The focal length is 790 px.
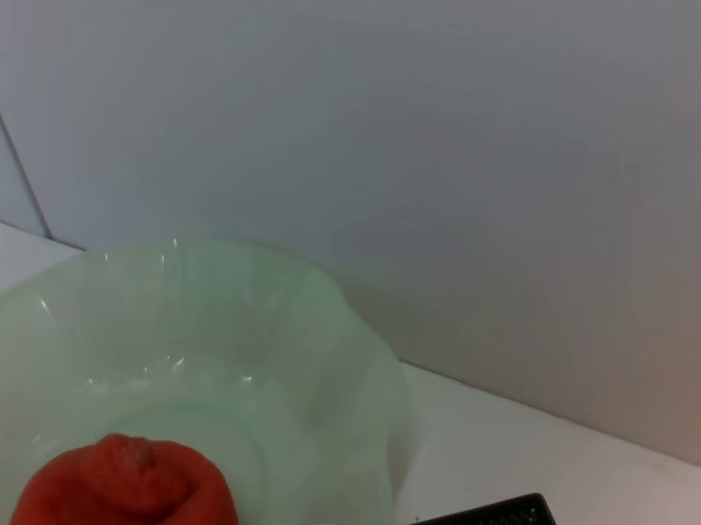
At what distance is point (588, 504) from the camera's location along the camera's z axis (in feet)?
1.129

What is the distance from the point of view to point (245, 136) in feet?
1.122

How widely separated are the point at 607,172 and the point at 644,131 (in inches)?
0.80

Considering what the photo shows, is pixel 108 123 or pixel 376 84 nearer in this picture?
pixel 376 84

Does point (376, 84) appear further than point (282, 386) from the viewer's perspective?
No

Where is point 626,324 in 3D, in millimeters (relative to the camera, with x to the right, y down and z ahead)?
(110, 25, 319)

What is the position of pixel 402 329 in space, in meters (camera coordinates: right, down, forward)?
(0.025, 0.032, 0.384)

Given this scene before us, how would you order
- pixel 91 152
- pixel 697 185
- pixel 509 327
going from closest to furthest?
pixel 697 185 < pixel 509 327 < pixel 91 152

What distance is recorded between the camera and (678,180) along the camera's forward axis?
26.6cm

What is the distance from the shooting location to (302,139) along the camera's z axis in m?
0.328

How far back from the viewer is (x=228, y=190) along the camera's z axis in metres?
0.371

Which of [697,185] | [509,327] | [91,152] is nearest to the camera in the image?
[697,185]

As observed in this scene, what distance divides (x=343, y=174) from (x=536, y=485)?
0.161m

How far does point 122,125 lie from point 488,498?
9.38 inches

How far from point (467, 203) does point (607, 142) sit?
6.2 cm

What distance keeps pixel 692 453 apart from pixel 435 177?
0.172 meters

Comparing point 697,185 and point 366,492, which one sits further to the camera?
point 366,492

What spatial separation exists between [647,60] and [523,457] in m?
0.190

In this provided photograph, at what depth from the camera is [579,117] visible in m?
0.266

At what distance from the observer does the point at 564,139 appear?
0.900ft

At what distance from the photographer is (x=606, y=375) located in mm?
344

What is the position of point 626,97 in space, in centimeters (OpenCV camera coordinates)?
(8.7, -5.2, 25.5)

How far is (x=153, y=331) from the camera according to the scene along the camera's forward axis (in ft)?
1.296
